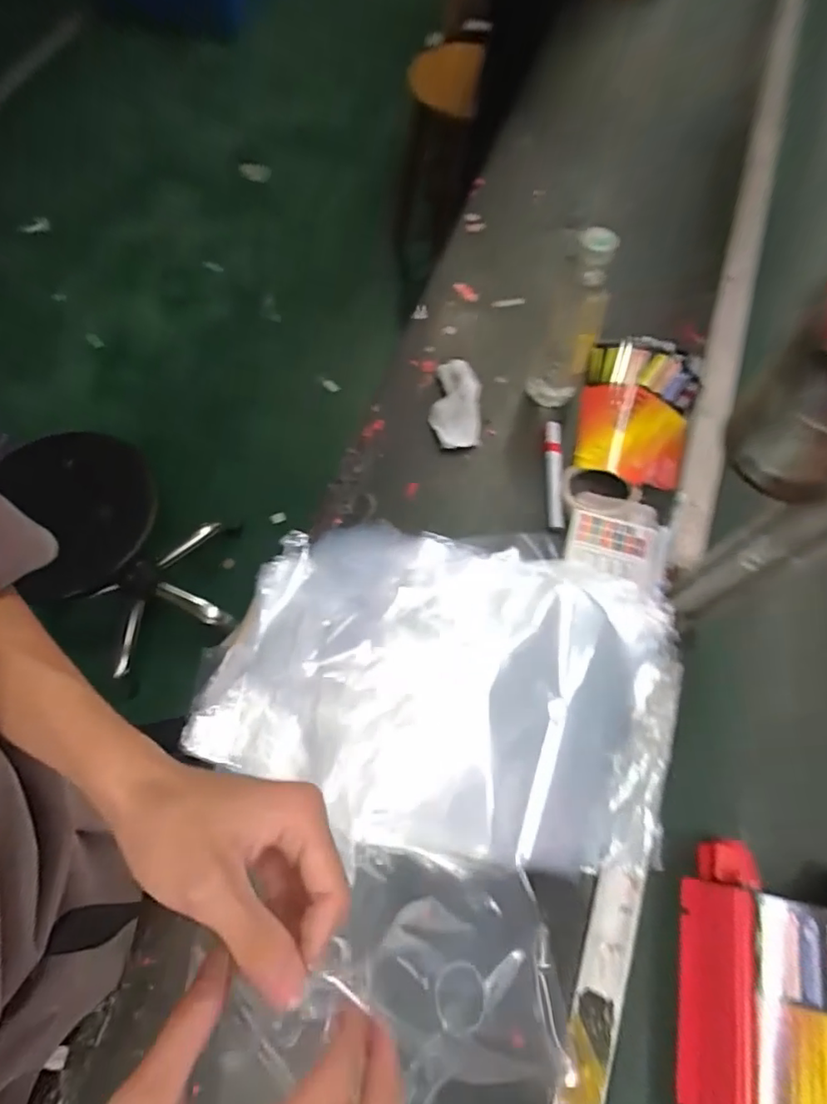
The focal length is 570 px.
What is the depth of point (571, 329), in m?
0.606
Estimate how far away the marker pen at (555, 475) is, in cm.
68.3
